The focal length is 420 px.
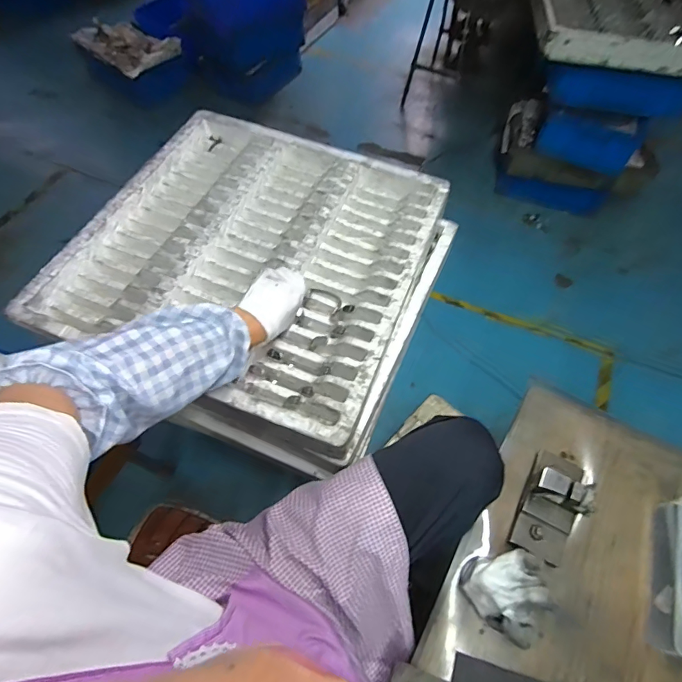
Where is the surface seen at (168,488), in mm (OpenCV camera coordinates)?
(-517, 446, 1328)

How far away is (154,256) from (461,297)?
126.4 cm

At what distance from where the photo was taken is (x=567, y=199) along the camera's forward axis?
1839mm

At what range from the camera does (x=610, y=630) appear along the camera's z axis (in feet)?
1.59

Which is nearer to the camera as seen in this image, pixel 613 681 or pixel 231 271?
pixel 613 681

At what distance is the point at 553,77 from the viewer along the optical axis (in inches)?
64.69

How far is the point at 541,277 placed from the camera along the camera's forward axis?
1.75 metres

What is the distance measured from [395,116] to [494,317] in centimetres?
141.1

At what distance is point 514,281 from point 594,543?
4.492ft

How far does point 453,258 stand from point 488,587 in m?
1.43

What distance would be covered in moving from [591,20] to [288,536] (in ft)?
6.02

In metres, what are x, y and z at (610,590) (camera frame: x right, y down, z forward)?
(0.336, 0.310, 0.507)

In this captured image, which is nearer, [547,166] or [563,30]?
[563,30]

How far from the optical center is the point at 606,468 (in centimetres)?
57.4

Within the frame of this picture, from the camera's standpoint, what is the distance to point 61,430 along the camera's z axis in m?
0.30

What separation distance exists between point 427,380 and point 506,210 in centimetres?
100.8

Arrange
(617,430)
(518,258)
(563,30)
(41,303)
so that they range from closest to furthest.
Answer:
(617,430) < (41,303) < (563,30) < (518,258)

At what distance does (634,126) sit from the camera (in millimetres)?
1581

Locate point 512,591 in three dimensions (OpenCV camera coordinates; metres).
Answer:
(0.187, 0.270, 0.448)

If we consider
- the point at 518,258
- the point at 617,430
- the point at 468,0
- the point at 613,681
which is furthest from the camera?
the point at 468,0

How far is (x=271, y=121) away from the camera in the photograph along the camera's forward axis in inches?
98.66

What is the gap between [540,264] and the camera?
5.854ft

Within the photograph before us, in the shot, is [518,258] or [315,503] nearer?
[315,503]
